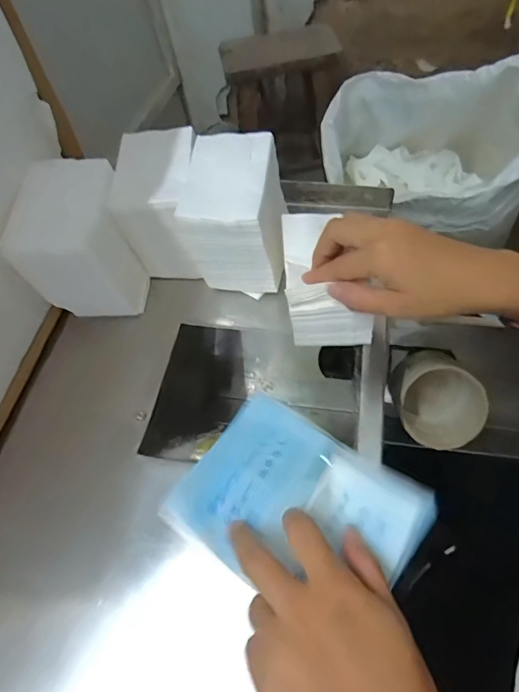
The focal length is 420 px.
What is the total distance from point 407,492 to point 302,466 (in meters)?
0.08

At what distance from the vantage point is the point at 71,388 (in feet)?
1.32

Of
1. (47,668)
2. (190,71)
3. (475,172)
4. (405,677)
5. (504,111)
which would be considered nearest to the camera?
(405,677)

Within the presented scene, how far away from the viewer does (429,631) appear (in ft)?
1.83

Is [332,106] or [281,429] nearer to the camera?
[281,429]

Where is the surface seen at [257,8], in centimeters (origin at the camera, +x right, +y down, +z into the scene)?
(-0.6, -105.7, 127.5)

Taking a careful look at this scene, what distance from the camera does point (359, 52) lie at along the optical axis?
1.34 m

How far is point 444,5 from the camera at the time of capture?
1.18 meters

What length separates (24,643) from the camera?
317 millimetres

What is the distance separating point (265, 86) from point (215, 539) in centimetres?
150.3

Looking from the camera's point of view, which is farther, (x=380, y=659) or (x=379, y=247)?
(x=379, y=247)

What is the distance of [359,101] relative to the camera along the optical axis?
0.81 m

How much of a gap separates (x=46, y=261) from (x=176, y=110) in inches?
58.01

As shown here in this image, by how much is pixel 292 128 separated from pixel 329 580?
1.65 meters

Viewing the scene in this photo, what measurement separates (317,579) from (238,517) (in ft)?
0.30

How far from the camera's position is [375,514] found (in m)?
0.29

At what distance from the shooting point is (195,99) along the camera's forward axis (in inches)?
60.24

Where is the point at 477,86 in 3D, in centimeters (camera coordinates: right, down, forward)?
(37.8, -45.1, 69.6)

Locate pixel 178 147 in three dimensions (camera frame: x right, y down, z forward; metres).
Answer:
(-0.076, -0.187, 0.393)

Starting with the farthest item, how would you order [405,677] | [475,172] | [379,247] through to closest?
[475,172]
[379,247]
[405,677]

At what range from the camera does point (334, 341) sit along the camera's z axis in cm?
37.0

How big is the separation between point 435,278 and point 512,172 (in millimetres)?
448

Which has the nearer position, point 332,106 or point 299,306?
point 299,306
